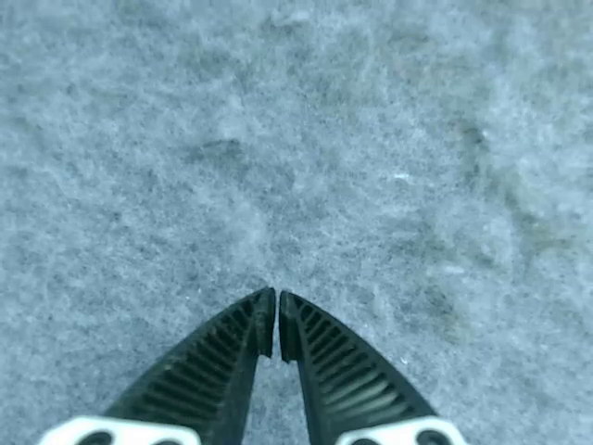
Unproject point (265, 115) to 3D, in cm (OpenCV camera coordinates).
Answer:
(-1.4, -3.6, 14.1)

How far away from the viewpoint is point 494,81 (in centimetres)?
13.9

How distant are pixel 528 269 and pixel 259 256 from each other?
0.084m

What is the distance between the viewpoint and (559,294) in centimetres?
12.9

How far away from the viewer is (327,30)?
0.145m

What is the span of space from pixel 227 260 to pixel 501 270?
0.087 m

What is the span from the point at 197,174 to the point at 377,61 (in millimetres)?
72

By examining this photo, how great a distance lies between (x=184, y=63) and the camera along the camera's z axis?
0.145 metres

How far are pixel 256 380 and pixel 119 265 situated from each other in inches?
2.26

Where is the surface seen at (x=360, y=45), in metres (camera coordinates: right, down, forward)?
(0.018, -0.061, 0.143)

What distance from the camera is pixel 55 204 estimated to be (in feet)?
0.457

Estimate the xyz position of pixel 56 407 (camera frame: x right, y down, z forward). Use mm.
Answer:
(-78, 58, 130)

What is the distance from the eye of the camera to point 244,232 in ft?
0.447

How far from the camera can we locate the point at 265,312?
11.1 cm

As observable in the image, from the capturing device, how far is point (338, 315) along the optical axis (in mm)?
131

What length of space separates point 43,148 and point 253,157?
7.2cm

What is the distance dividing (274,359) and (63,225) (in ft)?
0.269

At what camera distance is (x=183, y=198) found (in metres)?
0.138
